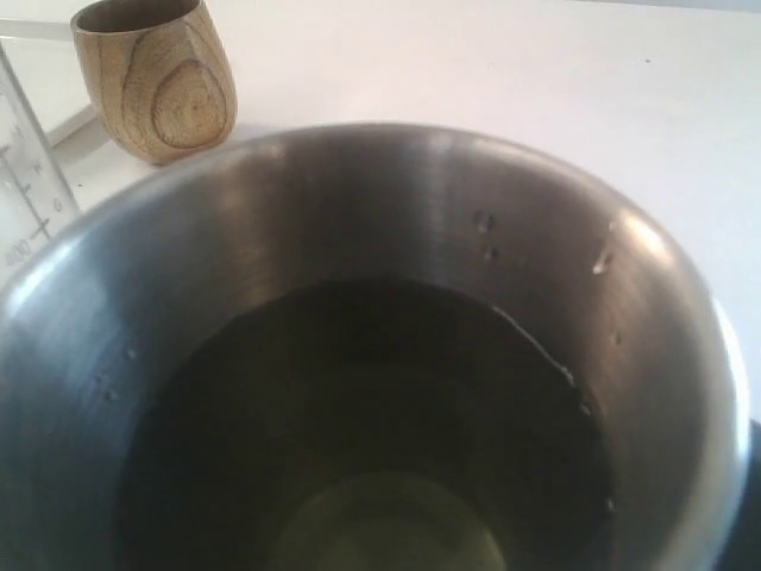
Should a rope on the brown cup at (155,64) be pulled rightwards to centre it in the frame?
Yes.

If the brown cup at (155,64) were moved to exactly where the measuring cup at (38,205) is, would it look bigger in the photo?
Yes.

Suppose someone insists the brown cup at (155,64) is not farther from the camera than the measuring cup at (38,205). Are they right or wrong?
Wrong.

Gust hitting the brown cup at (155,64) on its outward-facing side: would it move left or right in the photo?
Right.

